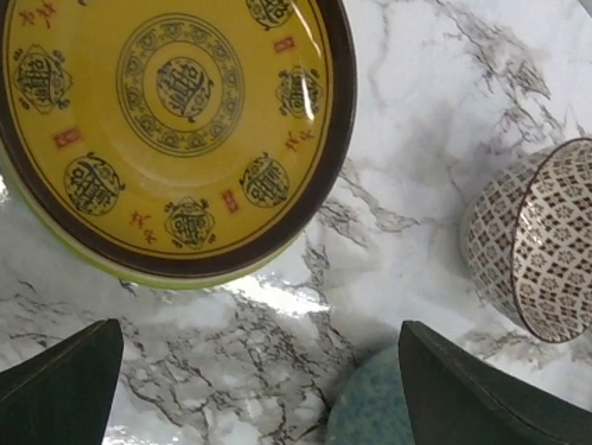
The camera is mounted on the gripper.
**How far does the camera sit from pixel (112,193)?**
21.1 cm

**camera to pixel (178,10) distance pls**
21.7 cm

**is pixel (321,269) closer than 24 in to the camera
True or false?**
true

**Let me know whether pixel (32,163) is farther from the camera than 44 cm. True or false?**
false

